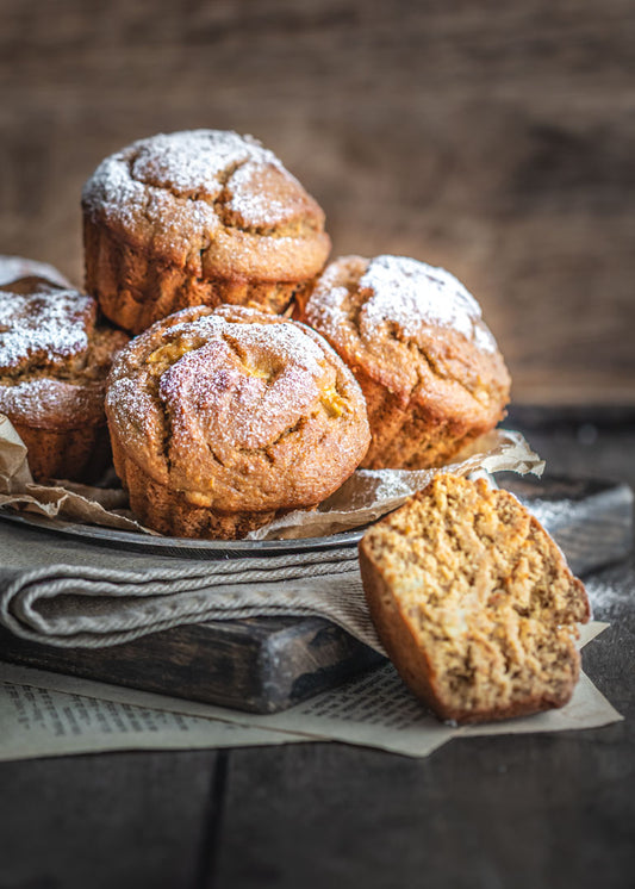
Q: distance between the cracked muffin crust at pixel 230,422 and pixel 560,723?
=> 4.7in
From the camera, how far is the cracked muffin crust at pixel 230,422?
=> 15.5in
Straight-line distance, pixel 238,679 to pixel 506,586?
=> 2.9in
How far away does pixel 506,586 sit from the point where this was shot?
=> 14.4in
